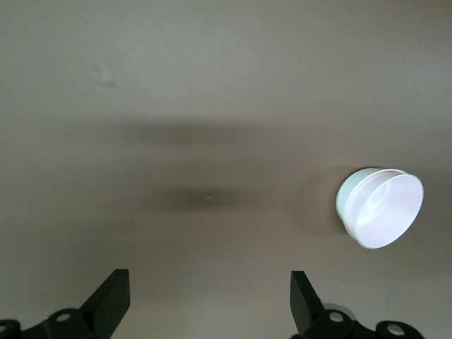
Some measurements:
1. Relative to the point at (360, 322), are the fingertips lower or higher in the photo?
Higher.
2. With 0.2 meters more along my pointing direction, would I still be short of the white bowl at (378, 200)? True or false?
True.
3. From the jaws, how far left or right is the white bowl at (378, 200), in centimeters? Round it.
Right by 25 centimeters.
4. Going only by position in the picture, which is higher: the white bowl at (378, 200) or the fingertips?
The white bowl at (378, 200).
